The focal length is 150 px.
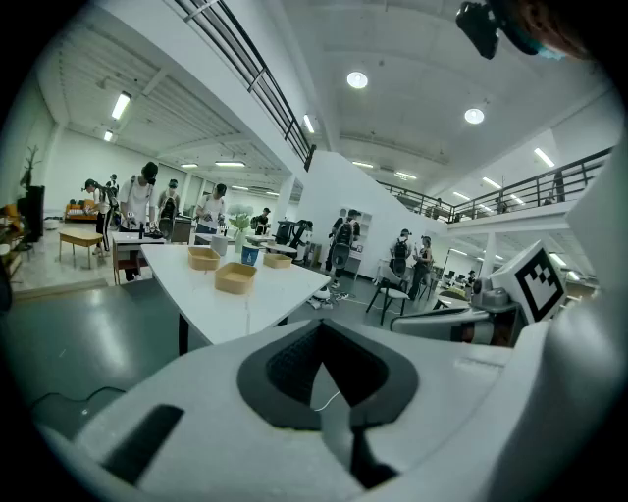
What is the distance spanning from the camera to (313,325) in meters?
0.097

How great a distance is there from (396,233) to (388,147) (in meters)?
3.179

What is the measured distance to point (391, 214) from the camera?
156.69 inches

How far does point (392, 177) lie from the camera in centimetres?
483.5

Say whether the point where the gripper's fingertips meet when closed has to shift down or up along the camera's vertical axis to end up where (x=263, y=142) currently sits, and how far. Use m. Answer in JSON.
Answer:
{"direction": "up", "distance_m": 2.022}

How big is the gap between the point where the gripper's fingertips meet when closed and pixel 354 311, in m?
2.255

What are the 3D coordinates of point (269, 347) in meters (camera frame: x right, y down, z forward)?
(-0.024, 0.050, 0.063)

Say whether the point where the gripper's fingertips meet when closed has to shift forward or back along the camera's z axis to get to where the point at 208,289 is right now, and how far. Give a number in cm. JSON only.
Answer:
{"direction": "forward", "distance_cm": 25.1}

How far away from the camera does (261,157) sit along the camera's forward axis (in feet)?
11.618

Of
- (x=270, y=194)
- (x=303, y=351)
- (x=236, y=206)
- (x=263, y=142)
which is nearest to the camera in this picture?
(x=303, y=351)

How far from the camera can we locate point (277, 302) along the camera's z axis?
1.383 feet

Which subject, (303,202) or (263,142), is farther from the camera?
(303,202)

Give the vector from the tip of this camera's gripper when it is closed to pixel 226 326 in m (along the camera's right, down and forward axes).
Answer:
(-0.199, 0.111, 0.147)

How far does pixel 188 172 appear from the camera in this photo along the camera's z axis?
3.970 meters

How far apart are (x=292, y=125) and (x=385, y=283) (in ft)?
13.365

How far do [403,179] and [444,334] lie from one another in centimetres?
611.6

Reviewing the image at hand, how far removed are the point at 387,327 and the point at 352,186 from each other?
3.714 meters

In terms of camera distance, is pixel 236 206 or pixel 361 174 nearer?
pixel 236 206

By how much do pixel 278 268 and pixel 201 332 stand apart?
1.836 ft

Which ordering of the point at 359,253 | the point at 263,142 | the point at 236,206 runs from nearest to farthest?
the point at 236,206 → the point at 263,142 → the point at 359,253

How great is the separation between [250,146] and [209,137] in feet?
3.515

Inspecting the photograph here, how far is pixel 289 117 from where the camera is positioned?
9.727 feet

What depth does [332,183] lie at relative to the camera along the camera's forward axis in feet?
13.764

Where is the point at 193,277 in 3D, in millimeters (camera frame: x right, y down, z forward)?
(-398, 100, 386)

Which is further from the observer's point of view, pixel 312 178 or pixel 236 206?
pixel 312 178

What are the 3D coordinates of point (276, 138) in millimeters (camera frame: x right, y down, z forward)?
(-875, -2245, 2605)

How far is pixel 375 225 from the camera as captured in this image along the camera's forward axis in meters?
4.035
